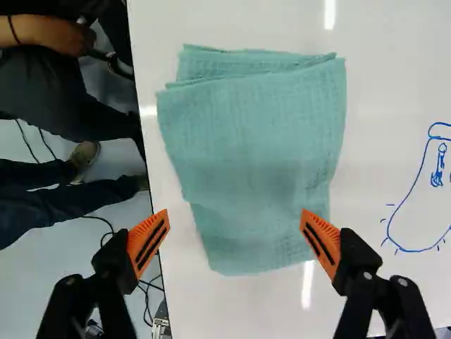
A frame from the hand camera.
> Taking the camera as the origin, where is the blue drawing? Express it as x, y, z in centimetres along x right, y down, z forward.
(23.9, 6.0, 21.0)
